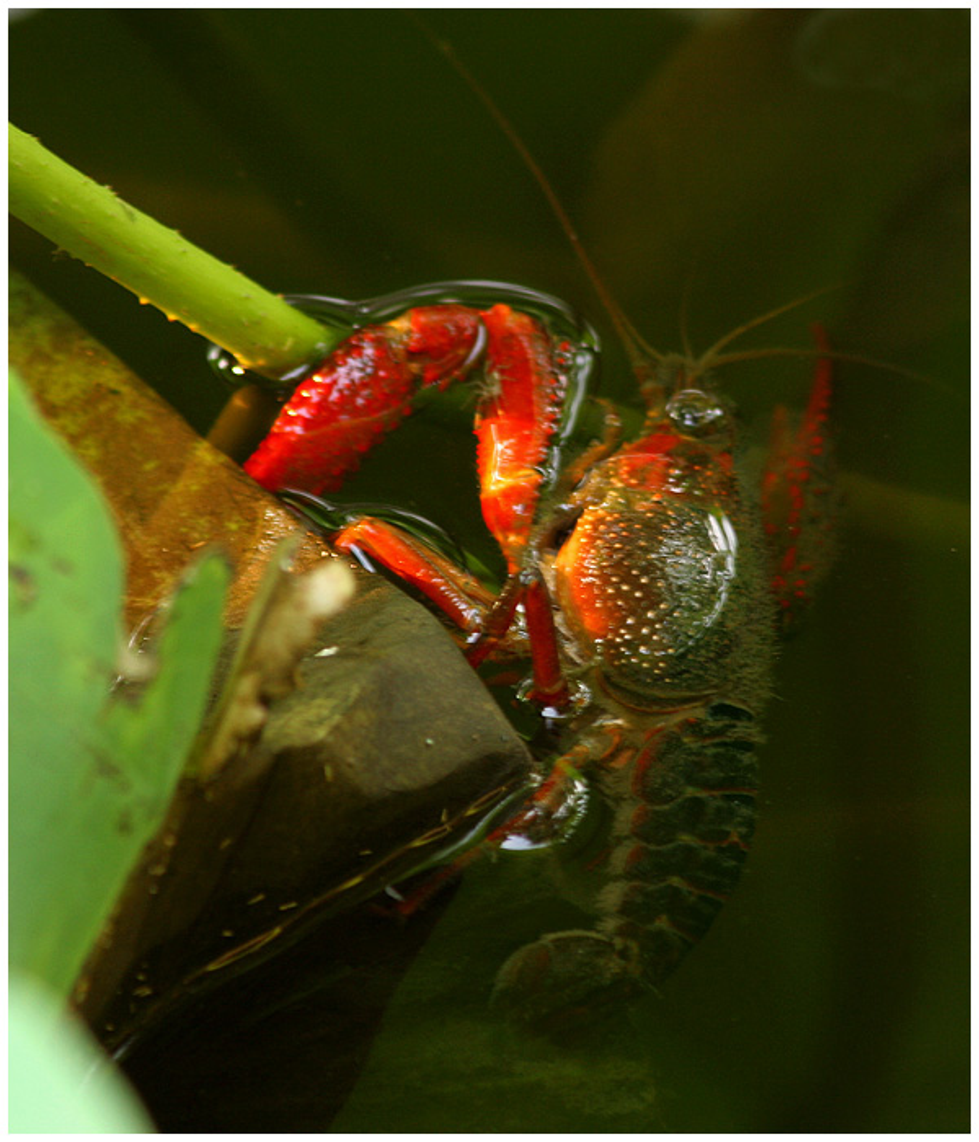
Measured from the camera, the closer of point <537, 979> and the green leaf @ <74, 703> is the green leaf @ <74, 703>.
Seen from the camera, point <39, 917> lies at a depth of 17.4 cm.
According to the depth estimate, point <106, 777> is 18.0 cm from the camera.
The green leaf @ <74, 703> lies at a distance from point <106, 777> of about 1.1 cm.
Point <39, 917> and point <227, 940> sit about 6.9 cm from each other.
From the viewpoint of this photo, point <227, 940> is 23.9 cm away.
